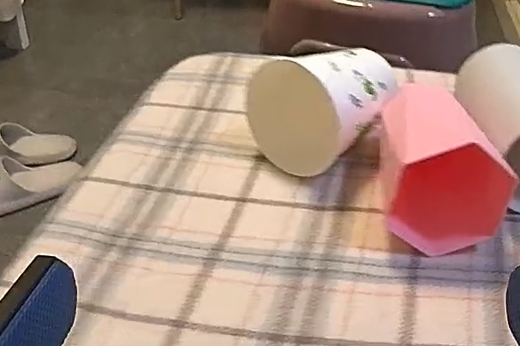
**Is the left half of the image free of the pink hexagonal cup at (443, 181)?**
Yes

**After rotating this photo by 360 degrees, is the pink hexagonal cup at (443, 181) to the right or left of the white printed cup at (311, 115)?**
Right

